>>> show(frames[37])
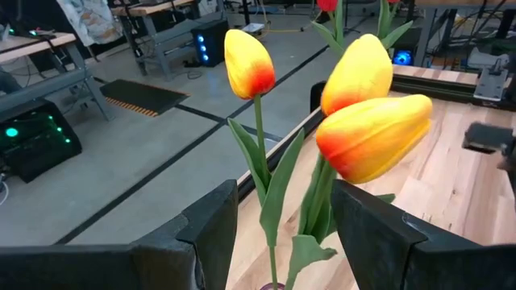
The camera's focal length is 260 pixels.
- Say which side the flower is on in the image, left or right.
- right
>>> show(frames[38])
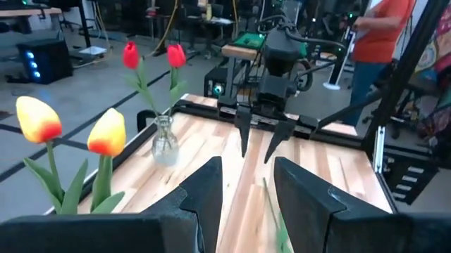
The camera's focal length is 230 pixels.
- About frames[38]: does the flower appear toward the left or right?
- left
